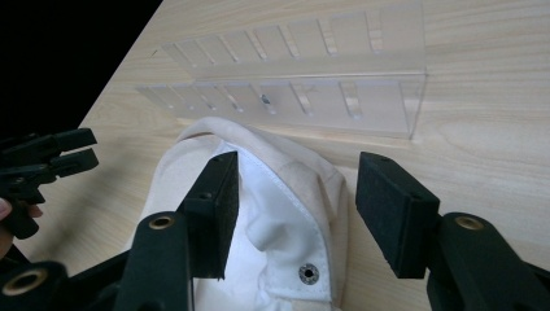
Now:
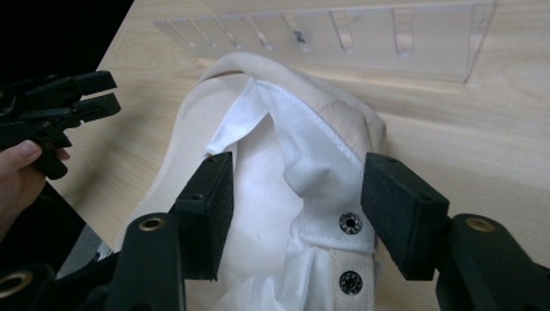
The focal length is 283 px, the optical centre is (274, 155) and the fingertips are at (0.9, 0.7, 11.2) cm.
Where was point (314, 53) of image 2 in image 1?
[281, 115]
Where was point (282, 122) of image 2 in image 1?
[247, 181]
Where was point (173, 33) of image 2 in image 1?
[153, 96]
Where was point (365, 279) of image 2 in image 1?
out of view
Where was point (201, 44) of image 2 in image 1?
[180, 106]
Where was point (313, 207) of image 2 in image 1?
[275, 260]
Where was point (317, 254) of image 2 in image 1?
[280, 306]
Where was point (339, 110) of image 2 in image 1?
[295, 170]
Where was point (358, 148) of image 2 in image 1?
[311, 204]
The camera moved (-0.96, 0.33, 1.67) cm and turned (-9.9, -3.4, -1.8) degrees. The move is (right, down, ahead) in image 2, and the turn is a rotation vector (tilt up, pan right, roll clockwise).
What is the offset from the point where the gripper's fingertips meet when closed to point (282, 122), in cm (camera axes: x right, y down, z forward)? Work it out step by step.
Same point in image 1: (247, 181)
Lens distortion: small
With the camera's turn undone = (247, 181) rotated by (9.9, 3.4, 1.8) degrees = (264, 131)
Shift in x = 264 - 282 = -18 px
Pixels from centre = 264 - 274 = -10 px
Depth = (focal length * move right - pixels from centre * move ahead) / shift = (283 * (-0.96) - (-10) * 1.67) / (-18) = (-271.68 - (-16.7)) / (-18) = -254.98 / (-18) = 14.2 cm
Right of the camera = (x - centre x) * depth / focal length = (282 - 274) * 14.2 / 283 = 0.4 cm
Down from the camera = (y - centre y) * depth / focal length = (122 - 155) * 14.2 / 283 = -1.7 cm
Offset = (right, down, depth) - fingertips = (0.4, -1.7, 14.2) - (0.9, 0.7, 11.2) = (-0.5, -2.4, 3.0) cm
Between the fingers? no
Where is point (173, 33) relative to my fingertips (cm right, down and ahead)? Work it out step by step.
Same point in image 1: (153, 96)
Lens distortion: small
With the camera's turn undone = (153, 96) rotated by (9.9, 3.4, 1.8) degrees = (169, 41)
Shift in y = 41 - 33 = 8 px, too small to triangulate
Estimated depth: about 30.7 cm
Right of the camera: about -11.1 cm
Down from the camera: about -13.4 cm
Offset = (right, down, depth) - fingertips = (-11.1, -13.4, 30.7) - (0.9, 0.7, 11.2) = (-12.0, -14.1, 19.5) cm
Between the fingers? no
